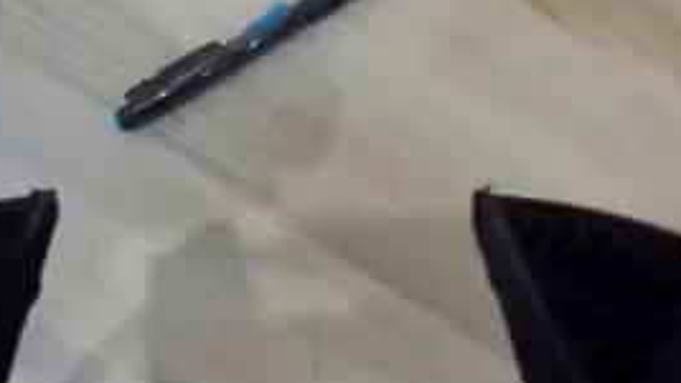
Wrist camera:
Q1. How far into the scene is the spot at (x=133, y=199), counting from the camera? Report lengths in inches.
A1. Around 15.8in.

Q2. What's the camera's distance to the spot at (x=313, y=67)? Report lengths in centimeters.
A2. The depth is 40.7cm.

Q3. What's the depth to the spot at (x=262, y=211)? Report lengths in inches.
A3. Close to 15.9in.

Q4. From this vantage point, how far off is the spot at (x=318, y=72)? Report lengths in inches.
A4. I'd say 16.0in.

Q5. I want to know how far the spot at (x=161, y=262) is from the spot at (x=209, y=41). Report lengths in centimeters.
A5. Around 9.9cm.

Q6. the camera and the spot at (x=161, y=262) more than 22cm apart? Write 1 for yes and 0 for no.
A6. 1

